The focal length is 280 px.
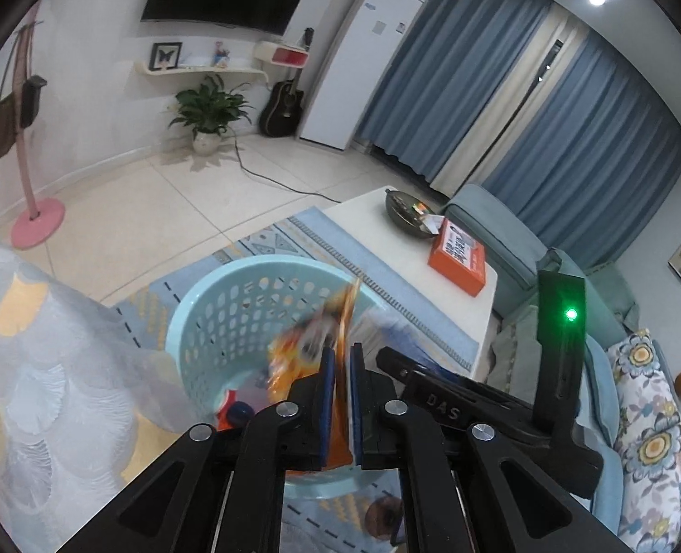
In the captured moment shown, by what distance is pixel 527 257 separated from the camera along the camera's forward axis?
1426mm

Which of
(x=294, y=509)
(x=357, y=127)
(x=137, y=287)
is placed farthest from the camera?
(x=357, y=127)

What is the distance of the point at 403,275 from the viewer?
0.835 metres

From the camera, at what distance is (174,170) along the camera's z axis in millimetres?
1359

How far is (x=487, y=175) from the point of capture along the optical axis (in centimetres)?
210.9

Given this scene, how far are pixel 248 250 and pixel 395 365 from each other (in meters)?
0.566

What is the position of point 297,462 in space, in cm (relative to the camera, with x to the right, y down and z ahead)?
(-1.2, 5.0, 6.2)

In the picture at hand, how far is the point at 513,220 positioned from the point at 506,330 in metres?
0.953

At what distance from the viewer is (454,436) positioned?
0.221 feet

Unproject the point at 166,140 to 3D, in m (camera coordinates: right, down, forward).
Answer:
(-1.123, -0.888, 1.393)

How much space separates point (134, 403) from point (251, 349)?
31.6cm

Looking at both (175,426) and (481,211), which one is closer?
(175,426)

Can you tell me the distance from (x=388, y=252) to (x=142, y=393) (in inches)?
32.72

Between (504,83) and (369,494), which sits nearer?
(369,494)

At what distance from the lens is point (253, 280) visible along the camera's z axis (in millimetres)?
321

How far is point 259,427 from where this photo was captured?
6.6 cm

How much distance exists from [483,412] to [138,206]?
1505 mm

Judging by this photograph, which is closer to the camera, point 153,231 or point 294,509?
point 294,509

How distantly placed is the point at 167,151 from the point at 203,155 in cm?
26.3

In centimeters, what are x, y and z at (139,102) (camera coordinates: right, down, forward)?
(-113.4, -99.3, 103.1)

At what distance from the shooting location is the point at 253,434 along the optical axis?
63 millimetres

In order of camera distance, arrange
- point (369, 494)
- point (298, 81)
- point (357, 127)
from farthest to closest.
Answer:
point (357, 127) > point (298, 81) > point (369, 494)

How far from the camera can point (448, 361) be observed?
0.675 metres
